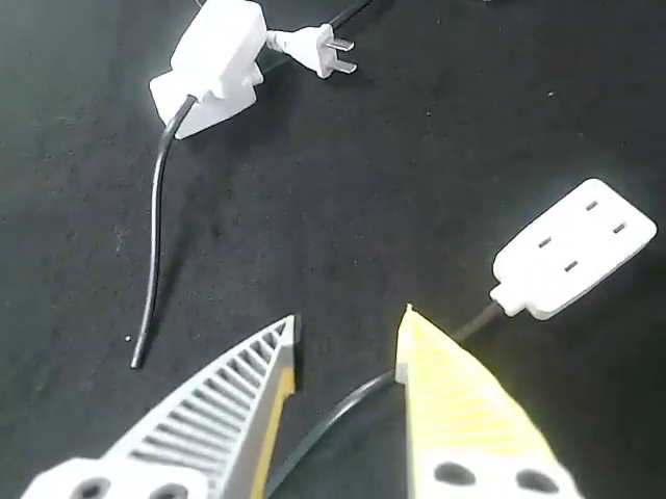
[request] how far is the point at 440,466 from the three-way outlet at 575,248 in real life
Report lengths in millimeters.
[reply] Around 102mm.
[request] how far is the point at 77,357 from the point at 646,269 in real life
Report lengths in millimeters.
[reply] Around 222mm.
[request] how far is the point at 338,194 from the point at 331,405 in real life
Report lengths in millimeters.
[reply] Around 83mm.
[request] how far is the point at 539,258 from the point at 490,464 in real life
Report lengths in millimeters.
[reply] Around 95mm.
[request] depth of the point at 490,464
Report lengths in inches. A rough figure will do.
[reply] About 3in from the camera.
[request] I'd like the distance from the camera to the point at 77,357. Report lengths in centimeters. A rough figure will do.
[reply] I'd say 20cm.
